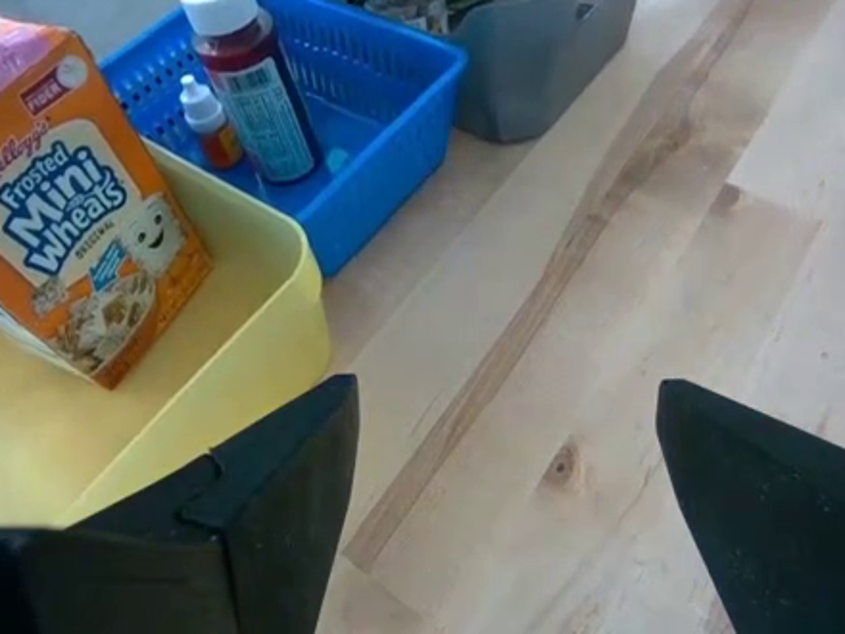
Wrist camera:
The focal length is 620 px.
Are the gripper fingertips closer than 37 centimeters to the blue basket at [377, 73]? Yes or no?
Yes
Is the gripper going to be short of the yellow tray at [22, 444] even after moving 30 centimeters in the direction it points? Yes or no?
No
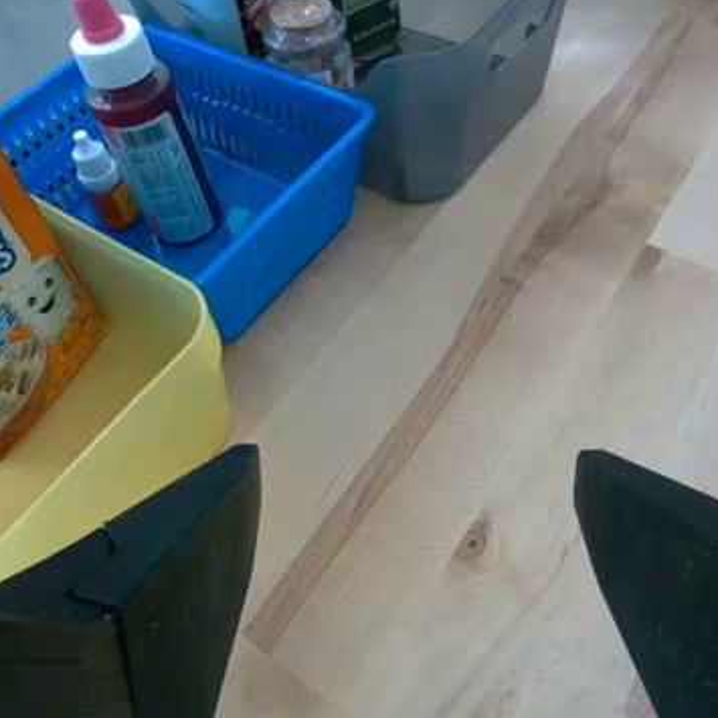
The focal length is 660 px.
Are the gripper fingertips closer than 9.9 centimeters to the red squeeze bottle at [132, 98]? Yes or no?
No
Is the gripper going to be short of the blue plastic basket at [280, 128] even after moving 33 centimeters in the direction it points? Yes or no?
No
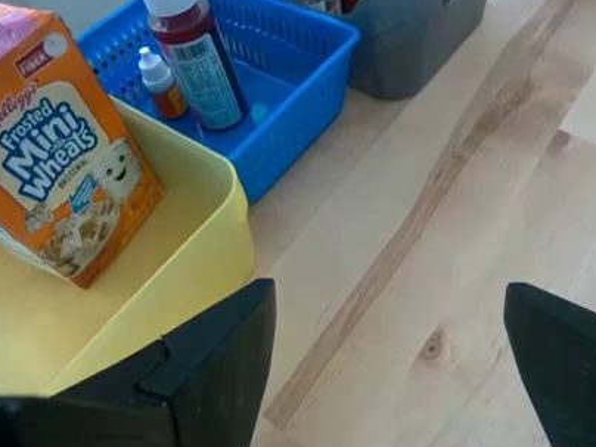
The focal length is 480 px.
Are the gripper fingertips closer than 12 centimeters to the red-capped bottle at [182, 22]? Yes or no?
No
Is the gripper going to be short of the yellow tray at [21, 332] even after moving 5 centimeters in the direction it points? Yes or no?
Yes
